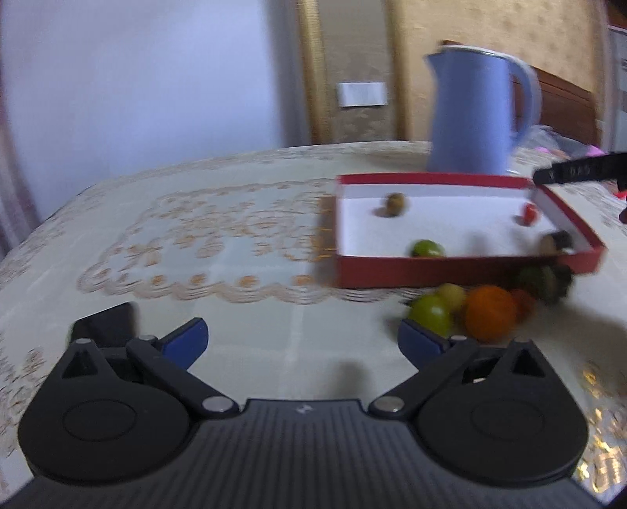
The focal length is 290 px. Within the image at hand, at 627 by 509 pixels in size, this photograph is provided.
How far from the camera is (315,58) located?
832 mm

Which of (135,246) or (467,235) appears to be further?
(135,246)

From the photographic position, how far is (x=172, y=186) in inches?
21.35

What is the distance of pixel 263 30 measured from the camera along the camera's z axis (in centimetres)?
82.4

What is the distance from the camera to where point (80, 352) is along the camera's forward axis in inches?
2.78

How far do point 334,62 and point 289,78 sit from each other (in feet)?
0.58

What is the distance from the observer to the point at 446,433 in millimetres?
46

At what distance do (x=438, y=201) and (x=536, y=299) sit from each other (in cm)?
20.5

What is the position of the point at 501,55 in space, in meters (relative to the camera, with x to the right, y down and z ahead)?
(0.314, -0.308, 0.306)

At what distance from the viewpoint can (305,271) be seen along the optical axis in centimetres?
27.5

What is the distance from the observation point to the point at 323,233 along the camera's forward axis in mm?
330

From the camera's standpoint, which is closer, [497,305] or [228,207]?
[497,305]

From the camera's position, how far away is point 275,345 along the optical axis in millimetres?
205

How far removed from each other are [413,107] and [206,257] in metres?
1.10

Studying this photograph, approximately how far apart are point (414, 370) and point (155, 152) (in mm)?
1101

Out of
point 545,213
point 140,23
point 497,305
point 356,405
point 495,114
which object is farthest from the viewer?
point 140,23

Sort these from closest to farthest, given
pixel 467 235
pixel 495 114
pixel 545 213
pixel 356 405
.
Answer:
pixel 356 405 → pixel 467 235 → pixel 545 213 → pixel 495 114

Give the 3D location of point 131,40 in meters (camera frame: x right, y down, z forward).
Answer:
(-0.626, -0.758, 0.713)

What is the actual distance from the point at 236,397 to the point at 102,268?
275 millimetres

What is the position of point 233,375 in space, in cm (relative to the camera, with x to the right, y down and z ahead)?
(-4.9, 8.7, 18.4)

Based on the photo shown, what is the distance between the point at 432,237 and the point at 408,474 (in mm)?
289

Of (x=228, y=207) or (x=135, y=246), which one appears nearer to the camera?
(x=135, y=246)

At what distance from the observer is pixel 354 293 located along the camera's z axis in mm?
244
